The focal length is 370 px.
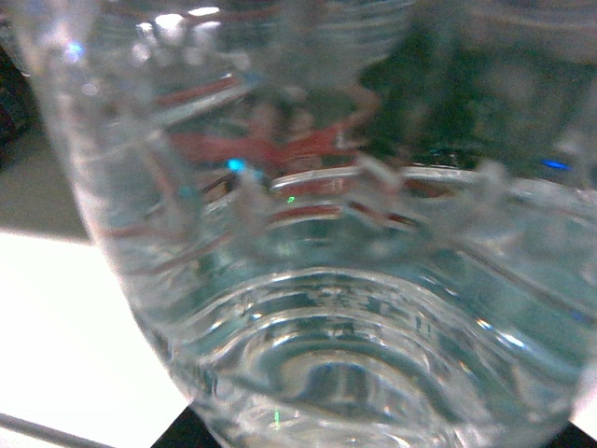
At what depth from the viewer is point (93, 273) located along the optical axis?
0.829 ft

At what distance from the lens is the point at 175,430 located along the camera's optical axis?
0.074m

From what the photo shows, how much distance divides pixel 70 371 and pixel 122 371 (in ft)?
0.103

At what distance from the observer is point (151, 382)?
196 mm

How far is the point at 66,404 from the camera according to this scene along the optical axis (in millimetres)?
193

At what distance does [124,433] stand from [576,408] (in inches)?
8.63

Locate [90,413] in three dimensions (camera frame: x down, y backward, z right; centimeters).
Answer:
(9.2, -18.9, -11.0)

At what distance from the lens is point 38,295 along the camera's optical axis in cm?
24.6

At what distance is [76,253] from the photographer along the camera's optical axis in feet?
0.879

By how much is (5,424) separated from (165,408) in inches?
3.47

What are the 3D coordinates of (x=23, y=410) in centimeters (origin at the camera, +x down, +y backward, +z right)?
(9.3, -19.4, -14.8)

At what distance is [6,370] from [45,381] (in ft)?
0.095

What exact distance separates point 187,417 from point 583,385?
18.1cm

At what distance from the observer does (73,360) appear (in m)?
0.210

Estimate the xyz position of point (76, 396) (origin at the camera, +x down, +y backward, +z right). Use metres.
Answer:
(0.086, -0.196, -0.122)

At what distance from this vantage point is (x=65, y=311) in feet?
0.771

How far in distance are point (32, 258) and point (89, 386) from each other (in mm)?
128

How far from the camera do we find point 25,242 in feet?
0.929
